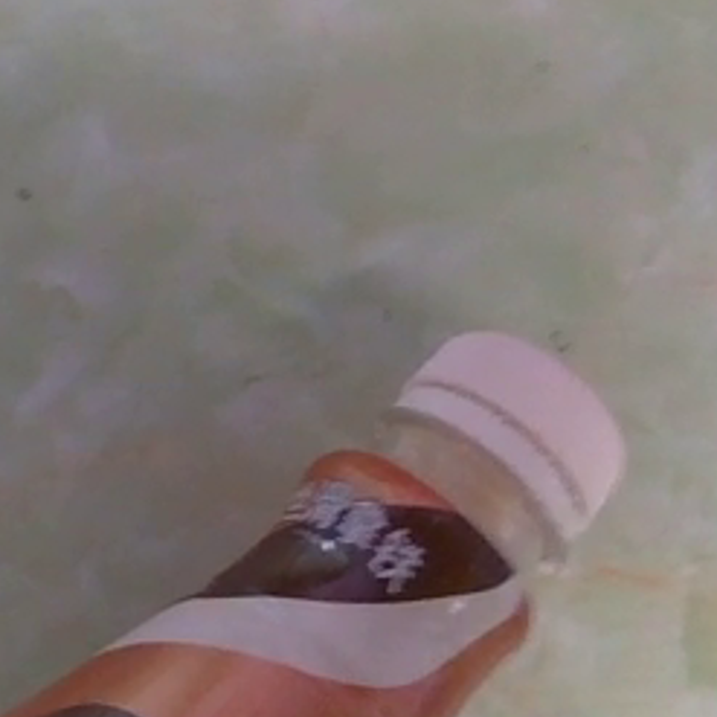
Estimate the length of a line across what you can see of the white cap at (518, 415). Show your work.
True span ≈ 3.1 cm
Endpoints: (437, 353), (611, 487)
Span in the image = √((611 - 437)² + (487 - 353)²) = 220 px
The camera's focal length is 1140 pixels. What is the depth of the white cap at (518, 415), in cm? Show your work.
Depth = focal length × true span / span in the image = 1140 × 3.1 / 220 = 16.1 cm
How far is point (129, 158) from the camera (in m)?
0.184
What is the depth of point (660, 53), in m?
0.202
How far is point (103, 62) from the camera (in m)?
0.187
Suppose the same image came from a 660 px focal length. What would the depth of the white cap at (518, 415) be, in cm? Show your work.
Depth = focal length × true span / span in the image = 660 × 3.1 / 220 = 9.3 cm
